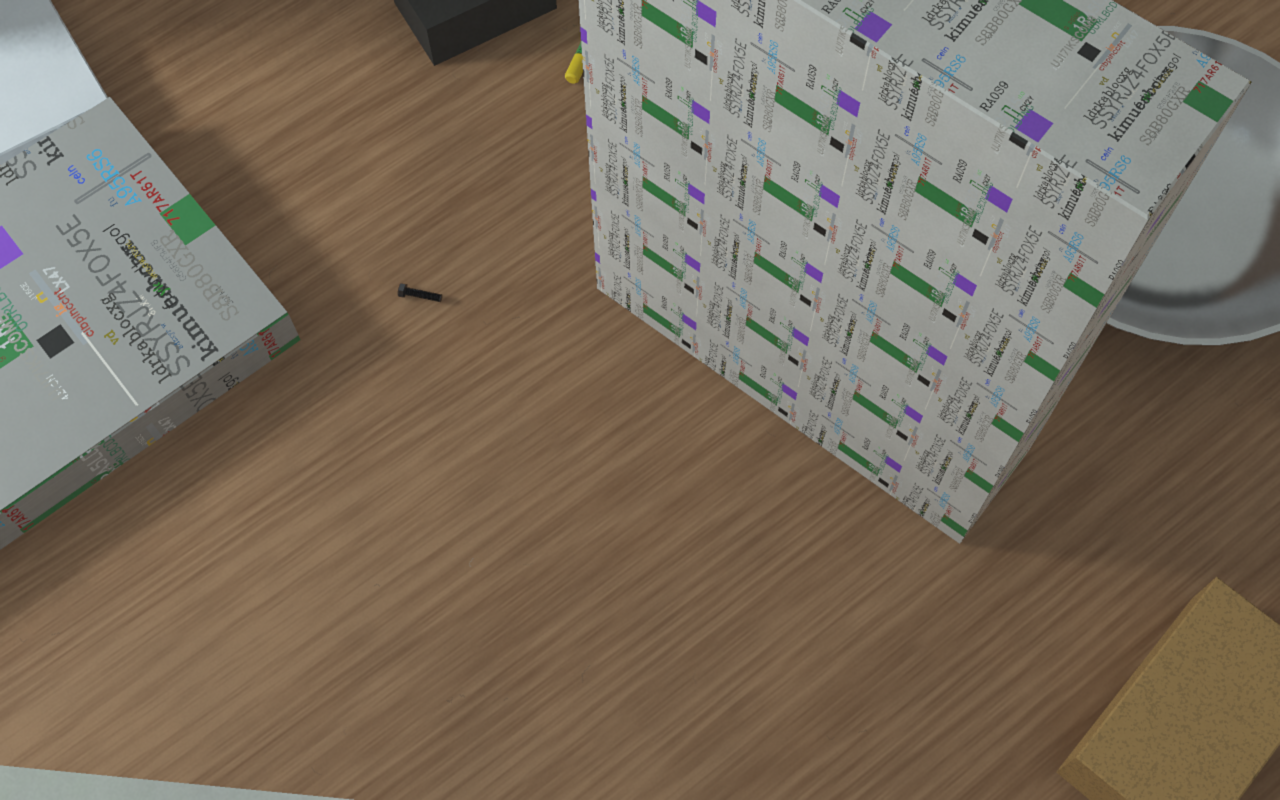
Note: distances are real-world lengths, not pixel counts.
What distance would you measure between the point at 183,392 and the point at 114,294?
0.058m

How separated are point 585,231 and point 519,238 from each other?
31 mm

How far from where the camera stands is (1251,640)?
629mm

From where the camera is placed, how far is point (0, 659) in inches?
26.05

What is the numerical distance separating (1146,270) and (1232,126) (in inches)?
3.43

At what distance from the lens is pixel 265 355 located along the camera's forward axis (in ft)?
2.329

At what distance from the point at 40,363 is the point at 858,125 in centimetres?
39.5

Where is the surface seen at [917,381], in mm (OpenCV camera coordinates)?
(104, -7, 587)

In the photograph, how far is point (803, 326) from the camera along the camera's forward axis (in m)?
0.616

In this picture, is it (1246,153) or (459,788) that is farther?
(1246,153)

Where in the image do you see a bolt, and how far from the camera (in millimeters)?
(418, 293), 725 millimeters

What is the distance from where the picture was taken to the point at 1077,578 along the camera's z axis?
2.210 feet

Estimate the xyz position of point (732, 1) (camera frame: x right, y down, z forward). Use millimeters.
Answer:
(28, -121, 475)

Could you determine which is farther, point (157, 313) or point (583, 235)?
point (583, 235)

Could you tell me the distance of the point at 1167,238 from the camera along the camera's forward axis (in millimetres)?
735

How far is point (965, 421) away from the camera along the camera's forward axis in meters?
0.587

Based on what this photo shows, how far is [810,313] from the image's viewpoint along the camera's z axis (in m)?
0.603

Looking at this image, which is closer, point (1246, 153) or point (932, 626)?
point (932, 626)
